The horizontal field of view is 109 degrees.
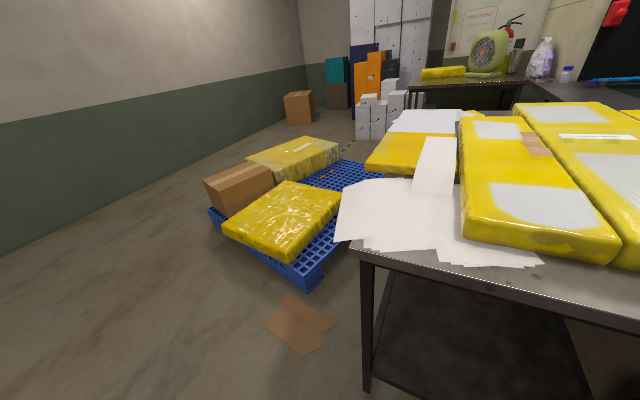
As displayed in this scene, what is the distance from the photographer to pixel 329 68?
4.680 m

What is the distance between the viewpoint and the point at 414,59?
3624 millimetres

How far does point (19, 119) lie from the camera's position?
1808 mm

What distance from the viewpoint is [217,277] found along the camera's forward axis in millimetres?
1415

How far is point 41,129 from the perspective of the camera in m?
1.913

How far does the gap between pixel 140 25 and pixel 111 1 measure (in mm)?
253

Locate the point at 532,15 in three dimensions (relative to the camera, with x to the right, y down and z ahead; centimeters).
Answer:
(179.0, -155.4, 194.3)

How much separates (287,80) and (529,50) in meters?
3.864

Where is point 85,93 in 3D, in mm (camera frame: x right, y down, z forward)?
(-2152, -978, 2117)

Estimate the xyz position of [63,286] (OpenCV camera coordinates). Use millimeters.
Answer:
(-1659, 559, 1492)

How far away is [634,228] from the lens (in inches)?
13.52

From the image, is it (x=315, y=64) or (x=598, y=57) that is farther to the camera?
(x=315, y=64)

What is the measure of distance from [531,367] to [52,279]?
260.0cm

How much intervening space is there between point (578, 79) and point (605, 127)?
1200mm

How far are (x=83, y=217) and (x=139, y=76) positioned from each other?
1.550 metres

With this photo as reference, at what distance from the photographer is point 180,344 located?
1093mm

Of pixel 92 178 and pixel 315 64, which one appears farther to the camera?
pixel 315 64

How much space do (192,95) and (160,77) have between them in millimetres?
402

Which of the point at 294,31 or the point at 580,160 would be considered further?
the point at 294,31

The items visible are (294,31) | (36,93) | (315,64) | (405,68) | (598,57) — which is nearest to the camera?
(598,57)

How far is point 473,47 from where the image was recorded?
1937mm

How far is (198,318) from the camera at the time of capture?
1.196 meters

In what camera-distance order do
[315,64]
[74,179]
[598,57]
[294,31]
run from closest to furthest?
1. [598,57]
2. [74,179]
3. [294,31]
4. [315,64]
